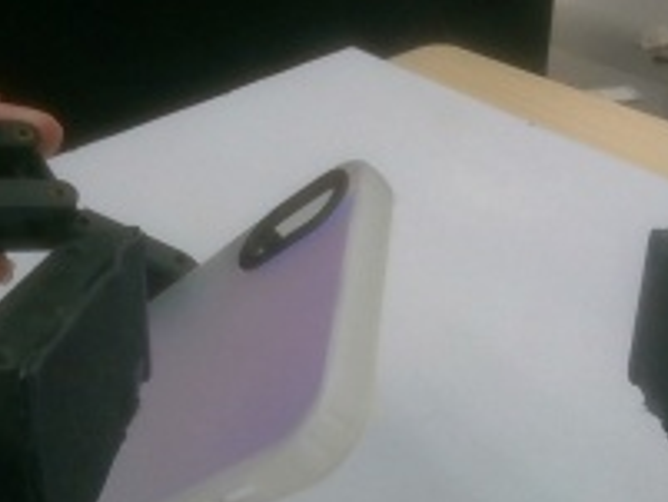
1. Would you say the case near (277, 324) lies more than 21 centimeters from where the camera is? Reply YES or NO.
NO.
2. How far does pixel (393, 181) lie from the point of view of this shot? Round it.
43 centimeters.
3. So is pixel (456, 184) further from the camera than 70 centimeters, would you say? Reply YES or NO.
NO.
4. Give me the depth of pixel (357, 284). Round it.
13 centimeters.
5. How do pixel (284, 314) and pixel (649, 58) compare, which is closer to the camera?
Pixel (284, 314).
